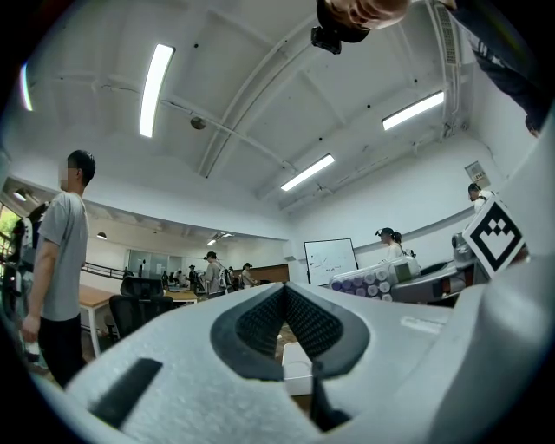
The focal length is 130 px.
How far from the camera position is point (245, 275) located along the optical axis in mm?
3795

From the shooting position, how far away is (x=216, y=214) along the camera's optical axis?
2681mm

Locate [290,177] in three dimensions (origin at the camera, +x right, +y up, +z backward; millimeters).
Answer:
(230, 1040, -3051)

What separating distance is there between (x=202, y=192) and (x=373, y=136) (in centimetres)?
371.0

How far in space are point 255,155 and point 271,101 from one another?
1.12m

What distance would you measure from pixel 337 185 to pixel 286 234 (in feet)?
6.69

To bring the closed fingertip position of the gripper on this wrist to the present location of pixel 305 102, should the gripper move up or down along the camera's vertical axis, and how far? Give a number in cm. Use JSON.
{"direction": "up", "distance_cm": 186.9}

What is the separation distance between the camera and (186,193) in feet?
7.66

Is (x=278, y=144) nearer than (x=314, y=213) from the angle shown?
Yes

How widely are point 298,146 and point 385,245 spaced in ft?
8.81

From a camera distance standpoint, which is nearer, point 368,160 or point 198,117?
point 198,117

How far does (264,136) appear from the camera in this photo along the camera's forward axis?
2133 millimetres

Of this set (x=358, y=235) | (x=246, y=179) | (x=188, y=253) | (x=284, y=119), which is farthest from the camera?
(x=188, y=253)

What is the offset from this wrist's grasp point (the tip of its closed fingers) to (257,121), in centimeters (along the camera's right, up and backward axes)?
(-38.2, 170.1, -175.4)

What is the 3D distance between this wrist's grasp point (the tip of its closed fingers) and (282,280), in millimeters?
4421

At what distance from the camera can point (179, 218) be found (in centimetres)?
212.7

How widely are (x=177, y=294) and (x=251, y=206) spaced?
2670mm

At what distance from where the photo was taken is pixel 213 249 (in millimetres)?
4760

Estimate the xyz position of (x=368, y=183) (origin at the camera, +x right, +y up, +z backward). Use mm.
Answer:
(2047, 870, -2673)

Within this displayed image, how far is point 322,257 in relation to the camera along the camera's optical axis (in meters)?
2.46

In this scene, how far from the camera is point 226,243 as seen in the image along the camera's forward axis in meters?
5.09

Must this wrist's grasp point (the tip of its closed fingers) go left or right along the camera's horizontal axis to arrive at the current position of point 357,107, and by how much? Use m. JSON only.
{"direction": "right", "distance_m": 1.259}

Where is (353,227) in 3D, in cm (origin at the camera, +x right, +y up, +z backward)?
(168.5, -16.5, -280.1)

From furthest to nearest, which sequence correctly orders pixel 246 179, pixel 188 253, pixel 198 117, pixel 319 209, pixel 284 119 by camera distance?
1. pixel 188 253
2. pixel 319 209
3. pixel 246 179
4. pixel 284 119
5. pixel 198 117

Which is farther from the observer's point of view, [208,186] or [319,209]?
[319,209]

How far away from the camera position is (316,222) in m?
3.54

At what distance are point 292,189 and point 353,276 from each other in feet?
11.41
